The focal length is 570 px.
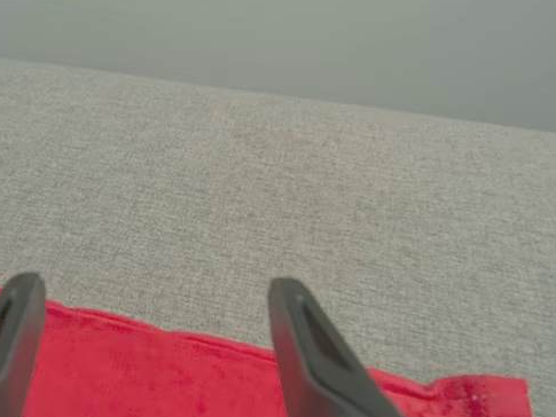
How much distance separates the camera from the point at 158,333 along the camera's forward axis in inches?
7.34

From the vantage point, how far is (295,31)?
53.1 cm

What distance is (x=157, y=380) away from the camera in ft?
0.570

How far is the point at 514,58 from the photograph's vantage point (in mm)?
527

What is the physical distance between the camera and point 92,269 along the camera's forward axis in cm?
20.6

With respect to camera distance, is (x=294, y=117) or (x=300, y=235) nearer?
(x=300, y=235)

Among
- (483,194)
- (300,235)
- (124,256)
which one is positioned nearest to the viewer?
(124,256)

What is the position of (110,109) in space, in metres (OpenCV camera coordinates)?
(-0.091, -0.055, 0.303)

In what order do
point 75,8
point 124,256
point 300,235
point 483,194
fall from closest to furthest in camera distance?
point 124,256 < point 300,235 < point 483,194 < point 75,8

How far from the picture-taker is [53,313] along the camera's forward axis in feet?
0.596

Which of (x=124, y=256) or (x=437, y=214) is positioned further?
(x=437, y=214)

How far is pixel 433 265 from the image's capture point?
24.1cm

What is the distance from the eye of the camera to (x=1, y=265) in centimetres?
20.0

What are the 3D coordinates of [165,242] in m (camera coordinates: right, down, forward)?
(-0.045, 0.014, 0.225)

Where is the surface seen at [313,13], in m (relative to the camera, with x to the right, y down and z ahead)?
(0.028, -0.169, 0.518)

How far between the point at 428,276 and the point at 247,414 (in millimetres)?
97

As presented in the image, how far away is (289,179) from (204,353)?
111 millimetres

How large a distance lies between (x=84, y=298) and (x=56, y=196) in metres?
0.062

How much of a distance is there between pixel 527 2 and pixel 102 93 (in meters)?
0.350

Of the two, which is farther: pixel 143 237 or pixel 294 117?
pixel 294 117

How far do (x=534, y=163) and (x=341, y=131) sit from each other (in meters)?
0.095

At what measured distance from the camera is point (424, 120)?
0.348 metres

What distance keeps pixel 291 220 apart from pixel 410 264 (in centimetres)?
4.9
